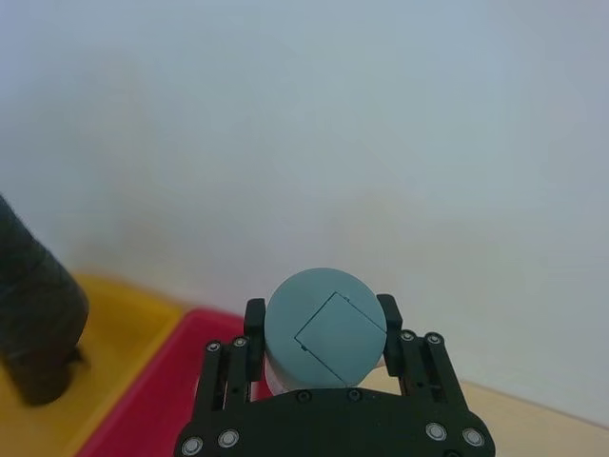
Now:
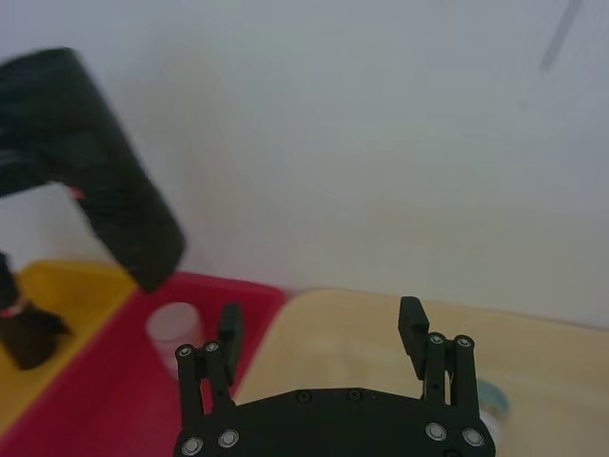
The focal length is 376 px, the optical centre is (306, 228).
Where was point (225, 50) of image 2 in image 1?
[364, 90]
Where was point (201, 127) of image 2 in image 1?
[302, 169]
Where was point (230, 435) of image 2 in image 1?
on the gripper
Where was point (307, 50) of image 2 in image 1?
[478, 112]
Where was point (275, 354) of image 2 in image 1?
hidden
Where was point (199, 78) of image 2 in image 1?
[317, 115]
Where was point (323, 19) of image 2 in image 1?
[514, 80]
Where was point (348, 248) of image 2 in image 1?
[443, 331]
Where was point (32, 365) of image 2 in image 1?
[43, 403]
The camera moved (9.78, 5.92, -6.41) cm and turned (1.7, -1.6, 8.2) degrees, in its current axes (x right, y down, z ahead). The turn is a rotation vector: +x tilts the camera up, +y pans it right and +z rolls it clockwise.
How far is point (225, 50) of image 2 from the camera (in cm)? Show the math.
Match in image 1: (364, 90)
Lens distortion: small
Without the rotation = (364, 90) rotated by (-1.7, 1.6, -8.2) degrees = (355, 94)
Shift in x = 355 − 225 = 130 px
Pixels from centre = 355 − 306 = 49 px
Depth = (focal length × move right − pixels from centre × move ahead) ÷ shift = (376 × 9.78 − 49 × (-6.41)) ÷ 130 = (3677.28 − (-314.09)) ÷ 130 = 3991.37 ÷ 130 = 30.7 cm
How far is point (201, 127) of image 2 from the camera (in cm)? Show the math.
Match in image 1: (302, 169)
Lens distortion: small
Without the rotation = (302, 169) rotated by (-1.7, 1.6, -8.2) degrees = (305, 181)
Shift in x = 305 − 201 = 104 px
Pixels from centre = 305 − 306 = -1 px
Depth = (focal length × move right − pixels from centre × move ahead) ÷ shift = (376 × 9.78 − (-1) × (-6.41)) ÷ 104 = (3677.28 − 6.41) ÷ 104 = 3670.87 ÷ 104 = 35.3 cm
